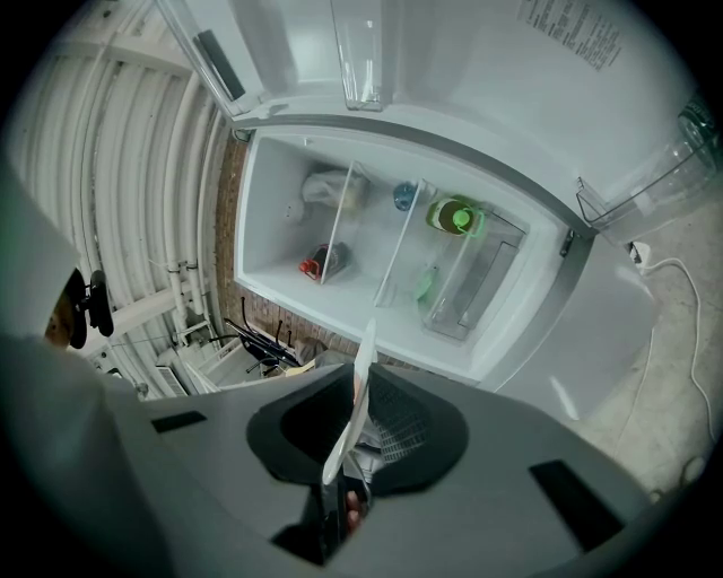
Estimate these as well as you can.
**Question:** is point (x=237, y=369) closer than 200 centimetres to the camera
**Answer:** yep

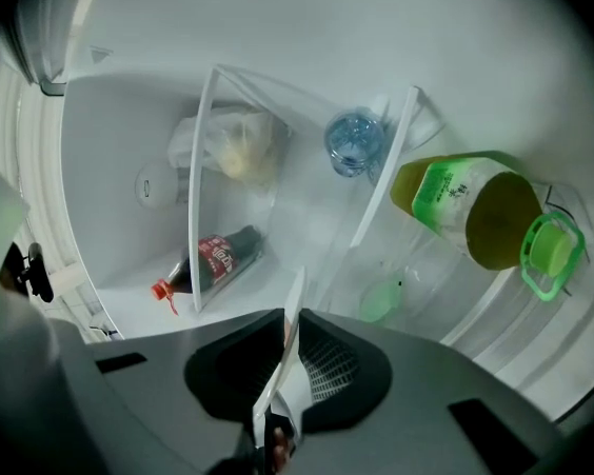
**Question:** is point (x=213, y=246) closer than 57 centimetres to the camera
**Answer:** yep

